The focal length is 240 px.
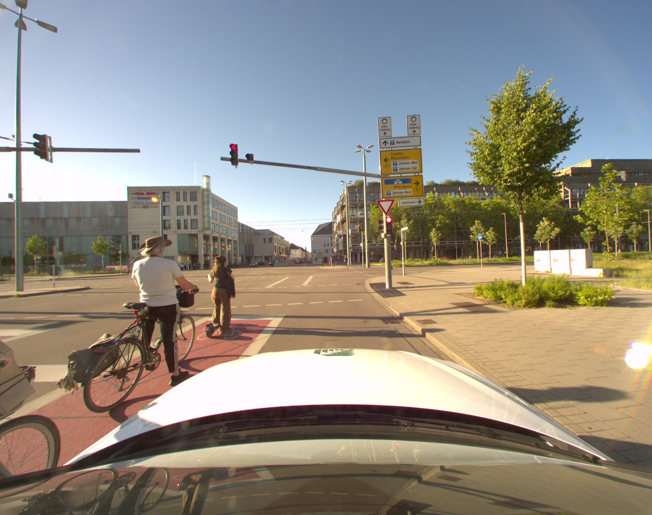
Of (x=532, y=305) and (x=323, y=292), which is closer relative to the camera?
(x=532, y=305)

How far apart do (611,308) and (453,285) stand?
5553mm

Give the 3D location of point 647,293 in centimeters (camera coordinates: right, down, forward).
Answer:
(898, 104, 692)

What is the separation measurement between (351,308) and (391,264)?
2462 centimetres

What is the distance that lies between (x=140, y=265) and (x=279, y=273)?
2161cm

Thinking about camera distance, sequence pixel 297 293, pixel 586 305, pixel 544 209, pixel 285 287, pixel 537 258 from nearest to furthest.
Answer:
1. pixel 586 305
2. pixel 297 293
3. pixel 285 287
4. pixel 537 258
5. pixel 544 209

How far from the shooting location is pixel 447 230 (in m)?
55.7

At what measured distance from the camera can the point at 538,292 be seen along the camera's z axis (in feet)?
21.0

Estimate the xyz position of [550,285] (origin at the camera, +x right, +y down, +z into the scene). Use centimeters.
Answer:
(584, 78, 648)

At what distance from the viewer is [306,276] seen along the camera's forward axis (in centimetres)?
1986

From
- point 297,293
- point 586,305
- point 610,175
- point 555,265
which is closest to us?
point 586,305

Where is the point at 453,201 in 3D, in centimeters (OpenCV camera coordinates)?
(2765, -1218, 5475)

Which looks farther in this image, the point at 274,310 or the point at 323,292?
the point at 323,292

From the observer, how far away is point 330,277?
18.4 metres

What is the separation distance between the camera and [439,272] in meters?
19.6

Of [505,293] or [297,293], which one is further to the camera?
[297,293]

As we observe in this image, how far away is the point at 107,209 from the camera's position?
6005 centimetres

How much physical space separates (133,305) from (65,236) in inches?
3316

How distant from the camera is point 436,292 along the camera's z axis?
9209 millimetres

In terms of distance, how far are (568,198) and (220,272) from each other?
9620cm

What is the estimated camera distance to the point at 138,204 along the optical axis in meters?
60.4

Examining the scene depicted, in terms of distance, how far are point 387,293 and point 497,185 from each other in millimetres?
5095

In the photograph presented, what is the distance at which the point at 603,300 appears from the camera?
640 centimetres
